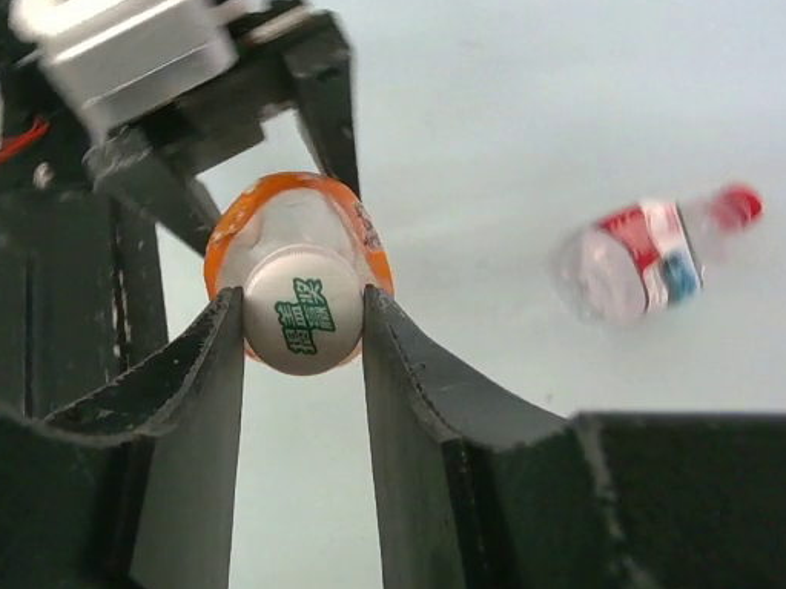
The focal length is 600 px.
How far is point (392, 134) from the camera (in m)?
0.507
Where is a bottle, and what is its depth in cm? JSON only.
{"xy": [297, 241], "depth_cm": 15.0}
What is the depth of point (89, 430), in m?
0.065
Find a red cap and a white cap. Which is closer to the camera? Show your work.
Red cap: pixel (737, 204), depth: about 45.9 cm
White cap: pixel (304, 292), depth: about 14.1 cm
Depths: 14.1 < 45.9
Closer to the camera: white cap
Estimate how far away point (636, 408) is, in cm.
39.9
